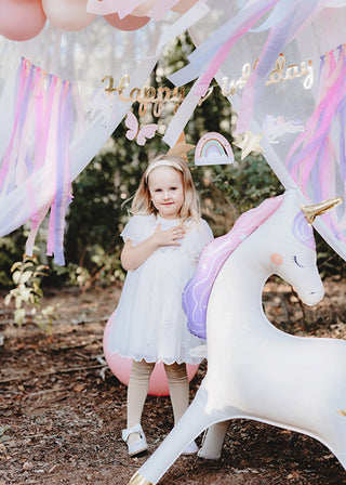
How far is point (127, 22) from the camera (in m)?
2.14
